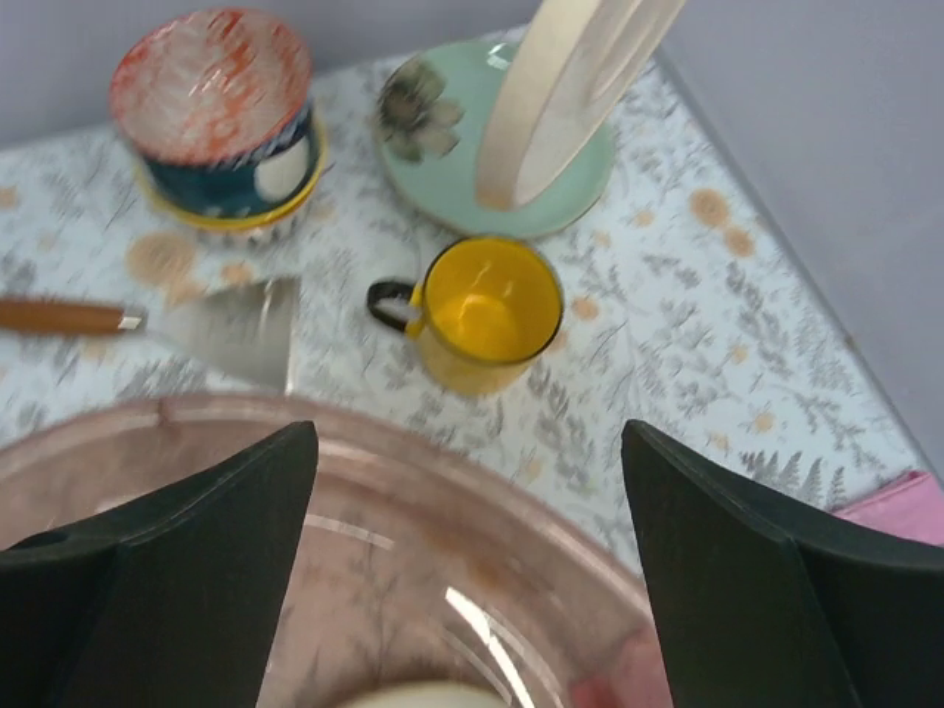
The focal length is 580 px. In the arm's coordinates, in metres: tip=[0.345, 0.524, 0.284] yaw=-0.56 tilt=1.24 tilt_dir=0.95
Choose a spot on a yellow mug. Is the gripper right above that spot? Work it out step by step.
Yellow mug: pixel (490, 298)
Spot straight below the gripper: (410, 523)
Gap right in the picture ≈ 0.053 m
Gap up in the picture ≈ 0.163 m
Picture right, in the arm's axes = (cos(yaw), sin(yaw)) = (cos(-0.56), sin(-0.56)) = (0.847, -0.531)
Picture up, in the arm's axes = (-sin(yaw), cos(yaw)) = (0.531, 0.847)
Move = gap right × picture right + gap up × picture up = 0.053 × (0.847, -0.531) + 0.163 × (0.531, 0.847) = (0.131, 0.110) m
Target = tip + move = (0.345, 0.524) + (0.131, 0.110) = (0.476, 0.634) m
Length of the move = √(0.131² + 0.110²) = 0.171 m
Lined up (within 0.02 m)? 0.171 ≥ 0.02, so no
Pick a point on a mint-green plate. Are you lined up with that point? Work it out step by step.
Mint-green plate: pixel (437, 99)
Spot straight below the gripper: (410, 523)
Gap right in the picture ≈ 0.007 m
Gap up in the picture ≈ 0.346 m
Picture right, in the arm's axes = (cos(yaw), sin(yaw)) = (cos(-0.56), sin(-0.56)) = (0.847, -0.531)
Picture up, in the arm's axes = (-sin(yaw), cos(yaw)) = (0.531, 0.847)
Move = gap right × picture right + gap up × picture up = 0.007 × (0.847, -0.531) + 0.346 × (0.531, 0.847) = (0.190, 0.289) m
Target = tip + move = (0.345, 0.524) + (0.190, 0.289) = (0.535, 0.813) m
Length of the move = √(0.190² + 0.289²) = 0.346 m
Lined up (within 0.02 m)? 0.346 ≥ 0.02, so no
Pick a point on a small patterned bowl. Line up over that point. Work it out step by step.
Small patterned bowl: pixel (208, 96)
Spot straight below the gripper: (410, 523)
Gap right in the picture ≈ -0.140 m
Gap up in the picture ≈ 0.245 m
Picture right, in the arm's axes = (cos(yaw), sin(yaw)) = (cos(-0.56), sin(-0.56)) = (0.847, -0.531)
Picture up, in the arm's axes = (-sin(yaw), cos(yaw)) = (0.531, 0.847)
Move = gap right × picture right + gap up × picture up = -0.140 × (0.847, -0.531) + 0.245 × (0.531, 0.847) = (0.012, 0.282) m
Target = tip + move = (0.345, 0.524) + (0.012, 0.282) = (0.357, 0.806) m
Length of the move = √(0.012² + 0.282²) = 0.282 m
Lined up already (within 0.02 m)? 0.282 ≥ 0.02, so no
